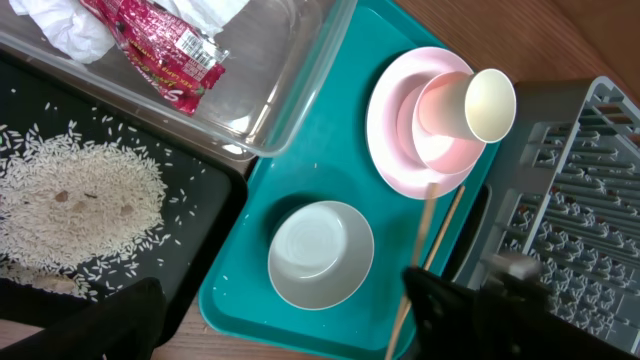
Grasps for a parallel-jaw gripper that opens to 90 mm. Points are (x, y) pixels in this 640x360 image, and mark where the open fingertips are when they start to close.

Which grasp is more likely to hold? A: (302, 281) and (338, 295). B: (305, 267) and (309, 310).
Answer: B

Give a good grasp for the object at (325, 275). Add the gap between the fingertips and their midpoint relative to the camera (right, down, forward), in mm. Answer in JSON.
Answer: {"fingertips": [[322, 312], [323, 262]], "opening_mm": 64, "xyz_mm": [2, 127, 387]}

